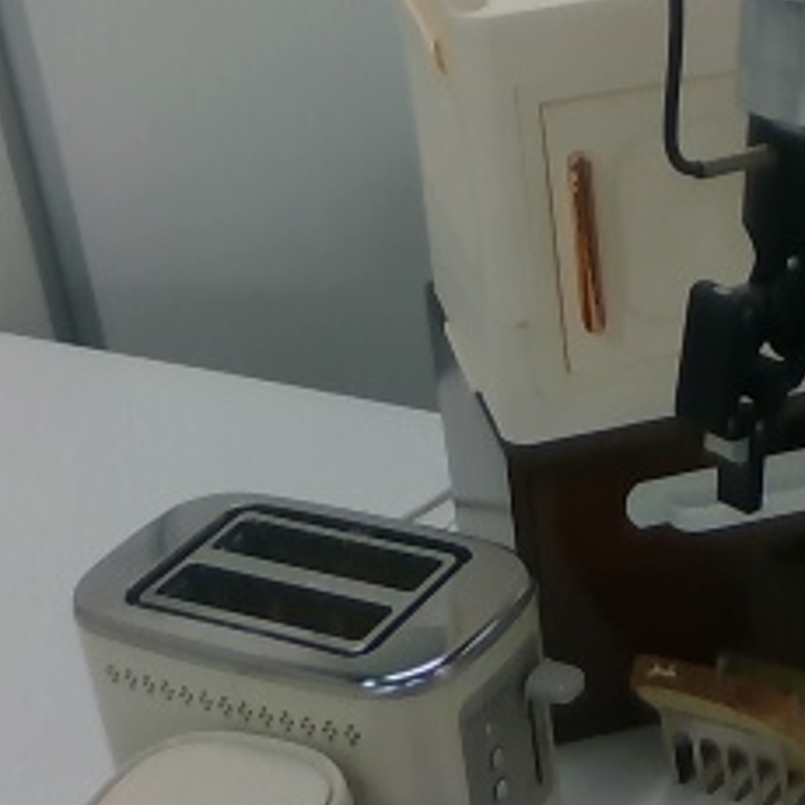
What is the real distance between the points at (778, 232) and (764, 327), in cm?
4.7
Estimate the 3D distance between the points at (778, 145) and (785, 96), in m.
0.029
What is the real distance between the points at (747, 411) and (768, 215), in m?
0.082
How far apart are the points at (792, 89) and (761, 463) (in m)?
0.161
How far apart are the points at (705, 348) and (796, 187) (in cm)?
7.5
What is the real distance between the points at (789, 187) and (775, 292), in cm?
4.4
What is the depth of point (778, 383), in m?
0.894
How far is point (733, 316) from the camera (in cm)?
86.3
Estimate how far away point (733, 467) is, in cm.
91.1
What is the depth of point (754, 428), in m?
0.898
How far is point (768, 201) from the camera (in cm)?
87.2
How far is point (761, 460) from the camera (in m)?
0.911
